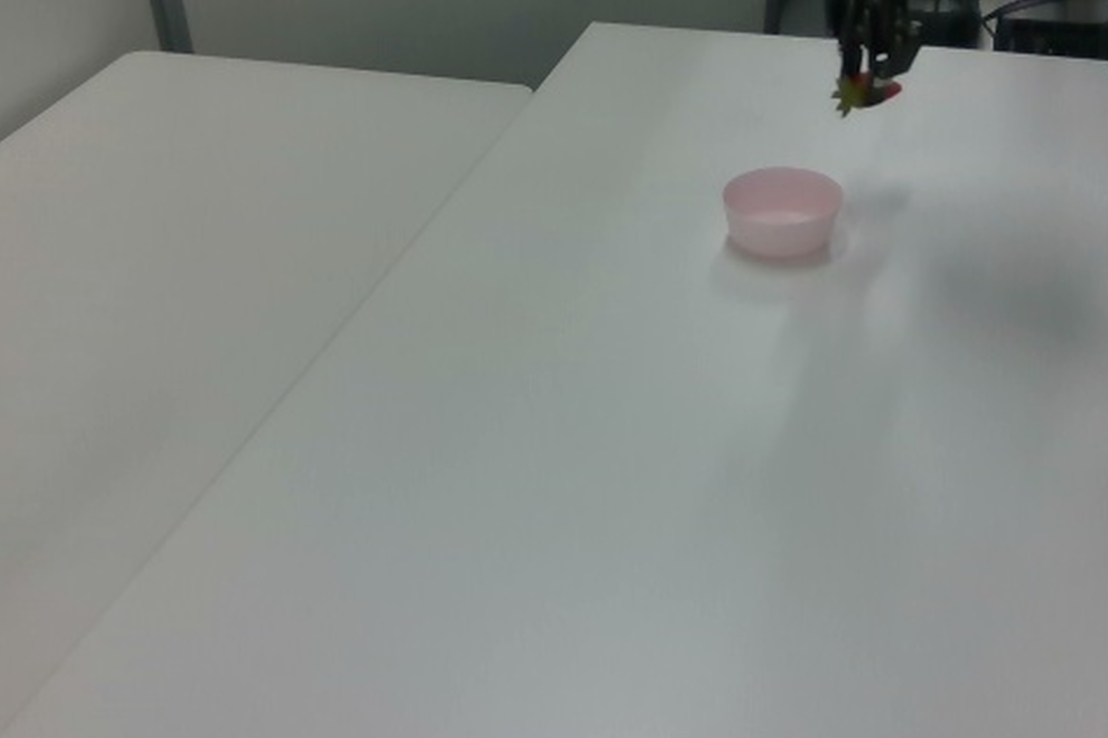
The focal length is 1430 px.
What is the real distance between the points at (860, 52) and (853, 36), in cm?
1.8
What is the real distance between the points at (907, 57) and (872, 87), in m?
0.06
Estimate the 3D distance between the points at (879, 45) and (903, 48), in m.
0.04
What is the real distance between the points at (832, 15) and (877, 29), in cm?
7.3
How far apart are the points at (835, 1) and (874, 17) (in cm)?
7.1
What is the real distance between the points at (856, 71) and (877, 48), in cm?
7.4
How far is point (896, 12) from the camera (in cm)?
133.6
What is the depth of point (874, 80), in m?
1.40
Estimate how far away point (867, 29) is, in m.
1.36
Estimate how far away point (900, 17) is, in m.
1.33
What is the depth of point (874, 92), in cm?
140.5
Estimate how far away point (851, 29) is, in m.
1.40
